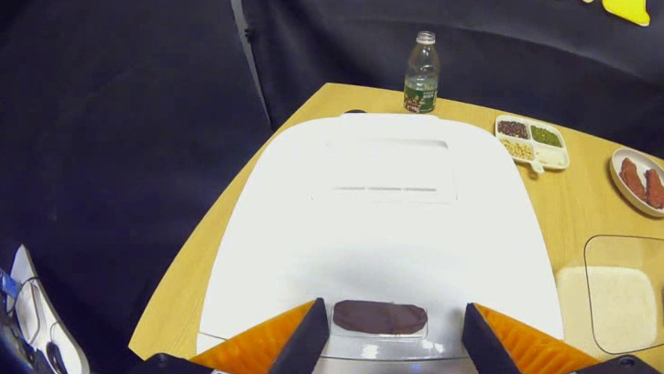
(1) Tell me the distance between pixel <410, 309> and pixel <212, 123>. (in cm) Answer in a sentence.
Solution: Between pixel <410, 309> and pixel <212, 123>, the distance is 82.2 cm.
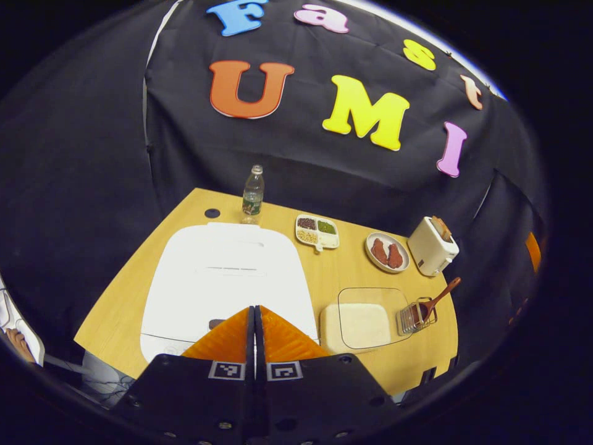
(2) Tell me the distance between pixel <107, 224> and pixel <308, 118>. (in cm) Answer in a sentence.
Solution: Between pixel <107, 224> and pixel <308, 118>, the distance is 97.2 cm.
